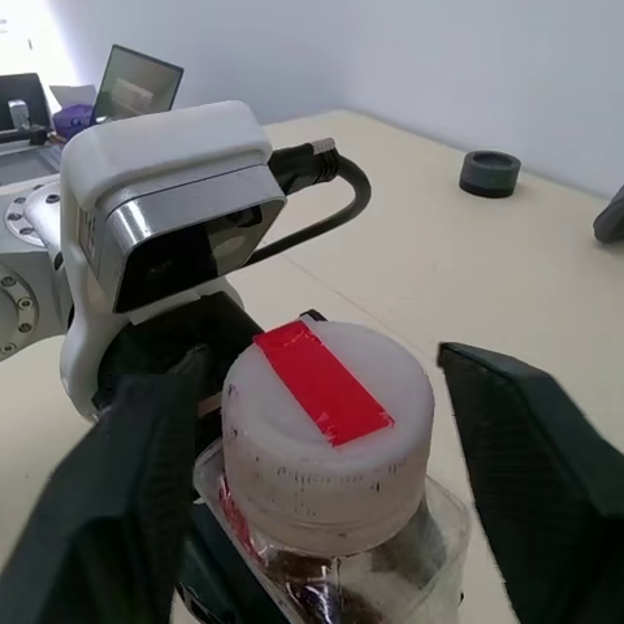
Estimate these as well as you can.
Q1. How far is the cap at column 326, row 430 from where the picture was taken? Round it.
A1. approximately 8 cm

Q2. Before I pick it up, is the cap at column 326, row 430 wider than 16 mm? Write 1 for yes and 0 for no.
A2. 1

